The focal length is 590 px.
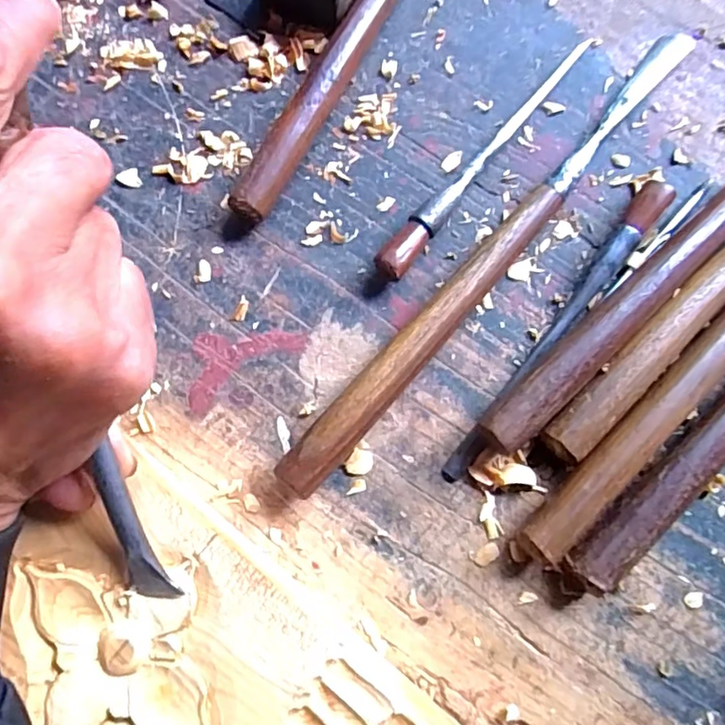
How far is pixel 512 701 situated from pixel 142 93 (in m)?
0.301

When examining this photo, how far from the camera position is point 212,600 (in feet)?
0.663

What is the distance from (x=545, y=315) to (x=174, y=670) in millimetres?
195

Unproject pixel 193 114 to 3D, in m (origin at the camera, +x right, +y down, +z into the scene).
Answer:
(-0.078, -0.114, 0.269)

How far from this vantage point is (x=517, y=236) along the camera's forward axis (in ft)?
0.793

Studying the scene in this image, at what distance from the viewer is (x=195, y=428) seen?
0.788ft

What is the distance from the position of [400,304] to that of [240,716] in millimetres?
163

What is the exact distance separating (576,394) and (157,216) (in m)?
0.193

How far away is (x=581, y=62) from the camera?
26.9 centimetres

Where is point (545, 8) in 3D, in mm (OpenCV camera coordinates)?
(86, -168, 277)

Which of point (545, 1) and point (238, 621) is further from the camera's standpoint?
point (545, 1)

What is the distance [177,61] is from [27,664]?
0.843 feet

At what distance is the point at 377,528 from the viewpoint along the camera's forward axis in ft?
0.760

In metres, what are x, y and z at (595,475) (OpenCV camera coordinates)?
(0.088, 0.043, 0.222)

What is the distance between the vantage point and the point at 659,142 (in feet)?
0.865

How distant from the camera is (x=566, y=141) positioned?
0.265 m

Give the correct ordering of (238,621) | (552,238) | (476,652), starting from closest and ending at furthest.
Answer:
(238,621) → (476,652) → (552,238)

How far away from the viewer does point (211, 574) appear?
204mm

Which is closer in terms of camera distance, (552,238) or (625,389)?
(625,389)

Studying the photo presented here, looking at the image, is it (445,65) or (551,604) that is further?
(445,65)

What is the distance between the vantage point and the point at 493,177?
0.263 meters

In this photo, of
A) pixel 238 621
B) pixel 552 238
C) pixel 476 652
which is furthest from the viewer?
pixel 552 238

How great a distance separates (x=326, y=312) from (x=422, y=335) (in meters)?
0.046
